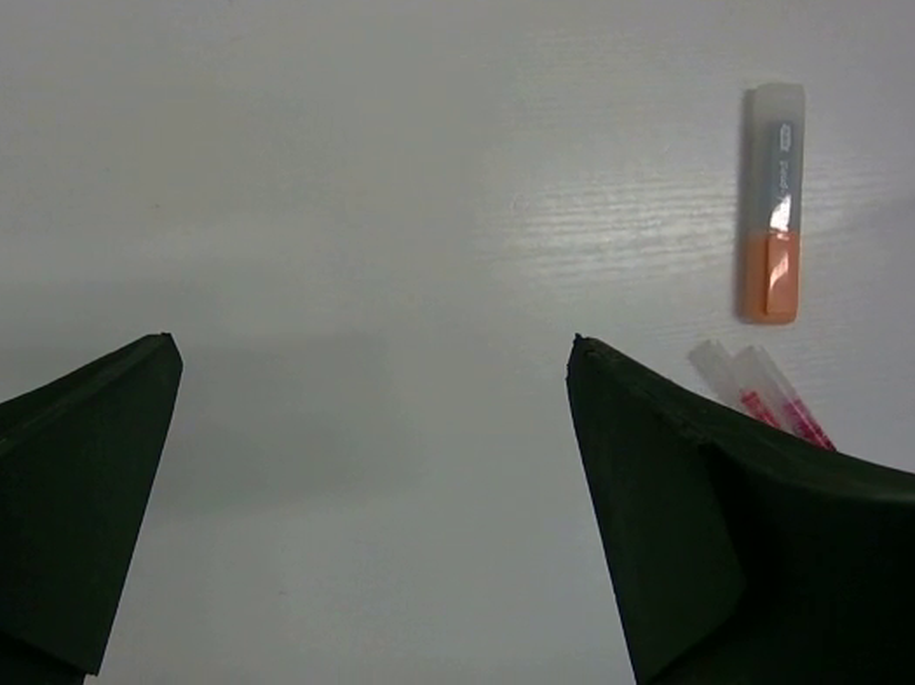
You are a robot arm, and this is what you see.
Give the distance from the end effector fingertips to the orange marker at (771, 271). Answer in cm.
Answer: 25.9 cm
